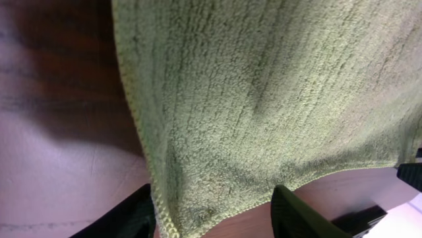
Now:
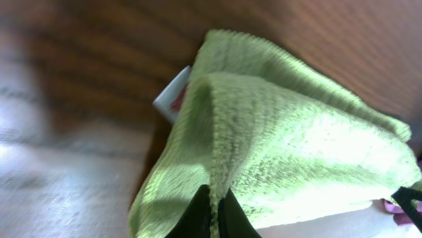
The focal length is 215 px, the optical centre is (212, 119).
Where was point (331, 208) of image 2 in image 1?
out of view
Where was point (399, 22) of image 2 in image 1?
out of view
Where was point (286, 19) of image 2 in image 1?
out of view
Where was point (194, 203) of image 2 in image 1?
on the gripper
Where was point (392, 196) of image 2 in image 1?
out of view
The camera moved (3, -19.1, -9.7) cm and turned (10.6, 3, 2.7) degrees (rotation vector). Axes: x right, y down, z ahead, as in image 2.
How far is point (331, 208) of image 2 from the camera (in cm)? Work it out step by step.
Match in image 1: out of view, so can't triangulate
Depth ≈ 21.3 cm
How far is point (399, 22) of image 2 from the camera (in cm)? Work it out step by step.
Match in image 1: out of view, so can't triangulate
Depth ≈ 17.6 cm
